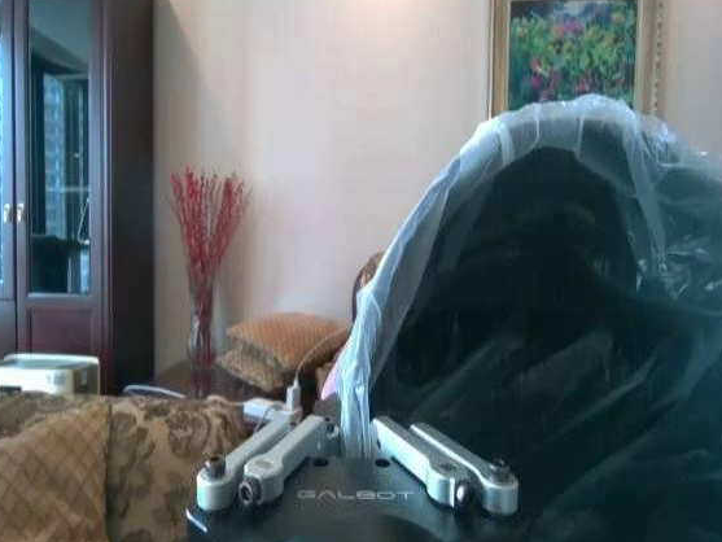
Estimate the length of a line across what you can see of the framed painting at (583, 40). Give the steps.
Actual span ≈ 78.2 cm
Endpoints: (491, 41), (659, 40)
Span in the image = sqrt((659 - 491)^2 + (41 - 40)^2) = 168 px
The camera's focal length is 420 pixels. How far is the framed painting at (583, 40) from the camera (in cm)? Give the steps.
Distance from the camera = focal length * actual span / span in the image = 420 * 78.2 / 168 = 195.5 cm
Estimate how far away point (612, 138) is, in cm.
22.7
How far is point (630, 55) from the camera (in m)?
2.047
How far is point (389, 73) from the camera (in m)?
2.191
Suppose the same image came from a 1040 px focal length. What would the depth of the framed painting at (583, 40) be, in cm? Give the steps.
Distance from the camera = focal length * actual span / span in the image = 1040 * 78.2 / 168 = 484.1 cm
